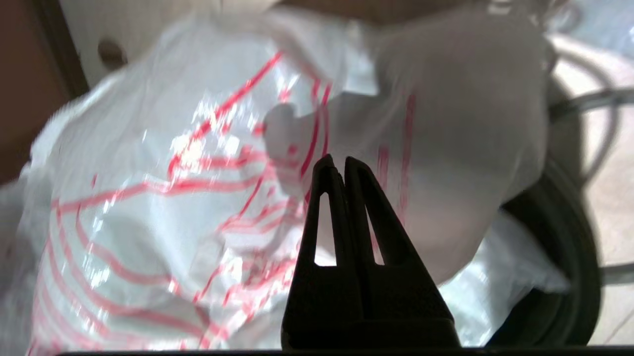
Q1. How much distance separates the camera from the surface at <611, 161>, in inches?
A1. Its depth is about 13.7 inches.

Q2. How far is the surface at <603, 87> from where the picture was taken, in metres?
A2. Roughly 0.318 metres.

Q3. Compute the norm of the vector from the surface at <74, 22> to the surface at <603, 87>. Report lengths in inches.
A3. Roughly 28.7 inches.

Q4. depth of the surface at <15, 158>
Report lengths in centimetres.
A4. I'd estimate 51.9 centimetres.

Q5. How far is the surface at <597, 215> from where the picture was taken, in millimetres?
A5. About 384 millimetres.

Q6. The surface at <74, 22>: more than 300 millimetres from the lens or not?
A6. yes

